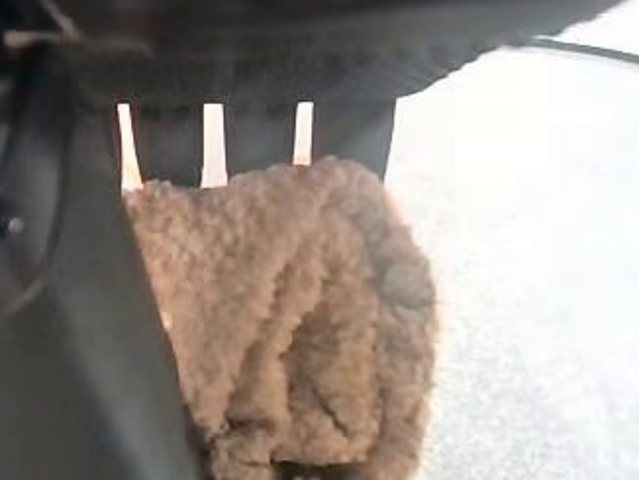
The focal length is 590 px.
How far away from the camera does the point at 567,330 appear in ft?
1.749

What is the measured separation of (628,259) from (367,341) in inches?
20.87

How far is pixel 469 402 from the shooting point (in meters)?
0.521

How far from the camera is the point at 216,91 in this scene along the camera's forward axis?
71 millimetres

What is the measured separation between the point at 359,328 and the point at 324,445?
0.057ft

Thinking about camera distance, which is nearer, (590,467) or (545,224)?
(590,467)

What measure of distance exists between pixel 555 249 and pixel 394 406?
1.758ft

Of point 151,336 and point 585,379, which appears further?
point 585,379

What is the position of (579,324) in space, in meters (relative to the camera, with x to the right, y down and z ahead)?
(0.209, 0.070, 0.533)

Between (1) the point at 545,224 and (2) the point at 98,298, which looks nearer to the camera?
(2) the point at 98,298

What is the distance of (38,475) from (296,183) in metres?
0.051

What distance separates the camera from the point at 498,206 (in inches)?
25.10

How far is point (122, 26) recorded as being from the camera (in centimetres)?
5.5

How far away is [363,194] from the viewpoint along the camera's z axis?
85mm

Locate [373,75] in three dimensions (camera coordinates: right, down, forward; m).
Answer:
(0.006, -0.019, 0.073)

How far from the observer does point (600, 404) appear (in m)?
0.487

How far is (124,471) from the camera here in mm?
72
